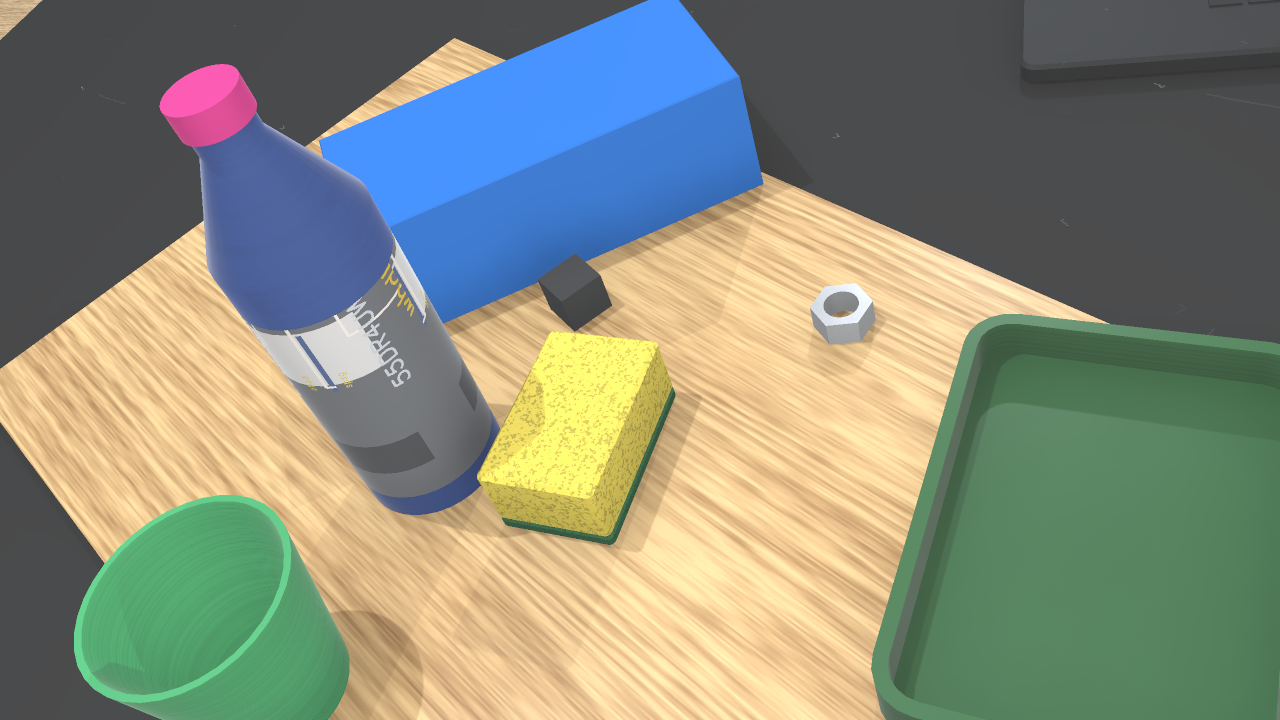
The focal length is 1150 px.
Looking at this photo, is the box at x=556, y=154 farther from the camera than pixel x=1049, y=521?
(A) Yes (B) No
Answer: A
Given the nut at x=838, y=303 and the bottle at x=332, y=300, return the one closer to the camera.
(A) the nut (B) the bottle
Answer: B
closer one? pixel x=978, y=440 / pixel x=760, y=318
(A) pixel x=978, y=440 (B) pixel x=760, y=318
Answer: A
Can you tell how far the sponge at x=579, y=436 is from the camera?
(A) 50 cm (B) 26 cm
Answer: A
how far away is pixel x=1094, y=667 from the camera in this shot
(A) 19 cm (B) 41 cm
Answer: B
